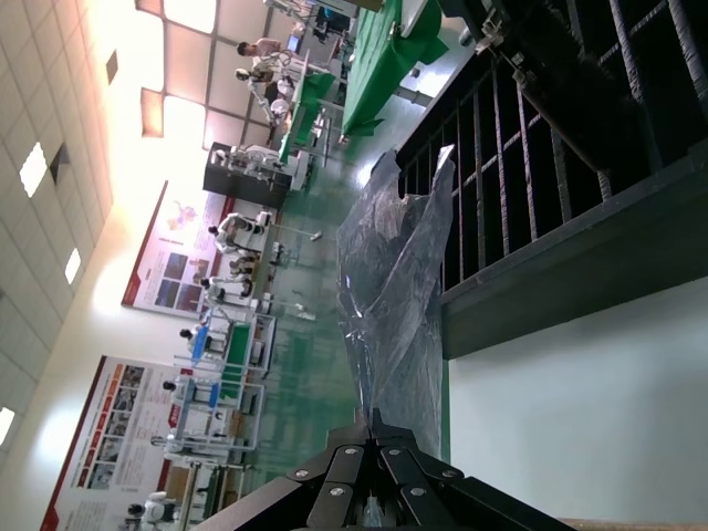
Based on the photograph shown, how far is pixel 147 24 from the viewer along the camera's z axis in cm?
716.5

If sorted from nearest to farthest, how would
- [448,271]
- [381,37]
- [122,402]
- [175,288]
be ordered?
[448,271], [381,37], [122,402], [175,288]

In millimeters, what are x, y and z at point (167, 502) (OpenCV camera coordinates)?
(-2484, 3241, 5819)

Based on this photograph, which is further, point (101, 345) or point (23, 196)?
point (101, 345)

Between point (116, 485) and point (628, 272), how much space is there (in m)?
7.869

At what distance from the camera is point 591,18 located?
403 millimetres

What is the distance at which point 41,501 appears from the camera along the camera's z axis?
19.928 feet

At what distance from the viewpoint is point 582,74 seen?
30.1cm

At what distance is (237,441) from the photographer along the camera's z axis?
20.733 feet

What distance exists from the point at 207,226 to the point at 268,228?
404.1 centimetres

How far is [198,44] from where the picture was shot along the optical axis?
748.8cm

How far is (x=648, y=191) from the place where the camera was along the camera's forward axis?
0.270 metres

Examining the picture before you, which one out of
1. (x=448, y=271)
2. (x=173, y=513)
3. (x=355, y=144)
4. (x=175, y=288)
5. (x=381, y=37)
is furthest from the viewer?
(x=175, y=288)

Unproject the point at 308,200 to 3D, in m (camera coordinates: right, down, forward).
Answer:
(-0.684, -0.998, 6.938)

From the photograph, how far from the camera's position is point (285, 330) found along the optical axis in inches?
245.60

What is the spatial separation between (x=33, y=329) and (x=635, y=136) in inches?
292.47

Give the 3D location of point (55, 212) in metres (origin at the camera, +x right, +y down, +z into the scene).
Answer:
(-4.059, -0.694, 5.911)

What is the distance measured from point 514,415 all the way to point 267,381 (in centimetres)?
650.1

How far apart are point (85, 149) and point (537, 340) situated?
740.7cm

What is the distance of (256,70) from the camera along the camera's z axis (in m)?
5.658

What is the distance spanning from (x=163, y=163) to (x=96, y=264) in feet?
7.772

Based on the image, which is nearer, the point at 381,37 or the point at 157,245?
the point at 381,37

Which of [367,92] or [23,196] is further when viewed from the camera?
[23,196]
